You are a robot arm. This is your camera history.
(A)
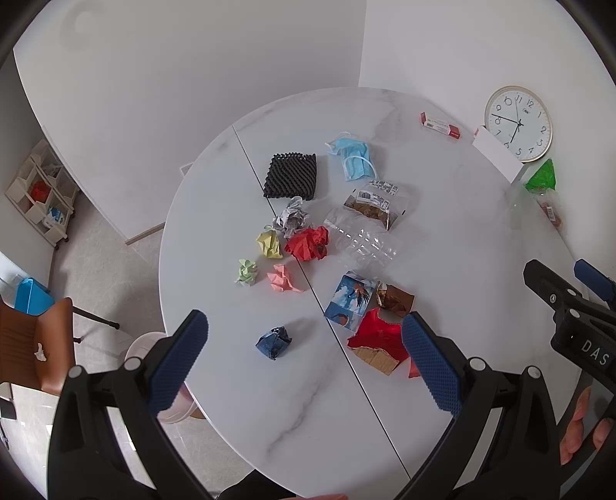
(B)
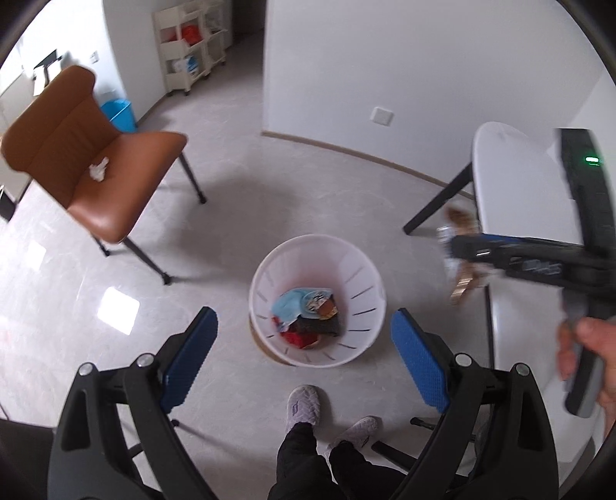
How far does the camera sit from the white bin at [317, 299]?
Around 55.1cm.
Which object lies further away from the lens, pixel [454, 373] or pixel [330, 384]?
Pixel [330, 384].
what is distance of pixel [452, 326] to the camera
Around 97.7cm.
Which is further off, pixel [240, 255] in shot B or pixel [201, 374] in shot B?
Pixel [240, 255] in shot B.
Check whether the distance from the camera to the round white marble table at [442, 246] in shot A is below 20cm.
Nope.
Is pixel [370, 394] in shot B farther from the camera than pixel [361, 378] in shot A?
Yep.
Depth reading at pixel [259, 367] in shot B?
Around 83.3cm.
